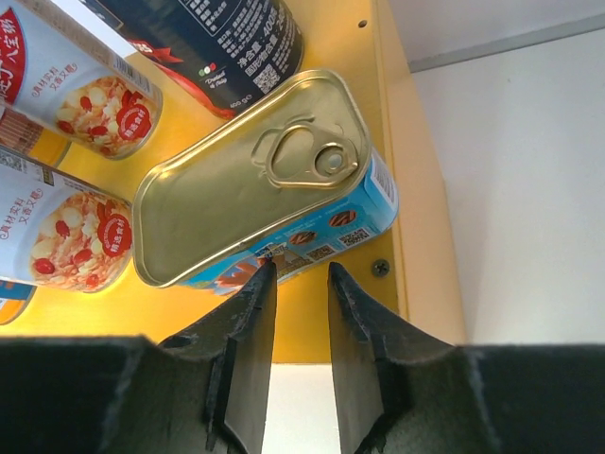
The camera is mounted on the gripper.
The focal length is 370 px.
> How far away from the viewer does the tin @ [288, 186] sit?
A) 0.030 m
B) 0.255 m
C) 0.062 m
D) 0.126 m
D) 0.126 m
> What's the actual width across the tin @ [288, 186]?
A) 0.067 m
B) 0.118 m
A) 0.067 m
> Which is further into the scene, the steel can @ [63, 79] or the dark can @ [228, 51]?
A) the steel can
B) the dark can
A) the steel can
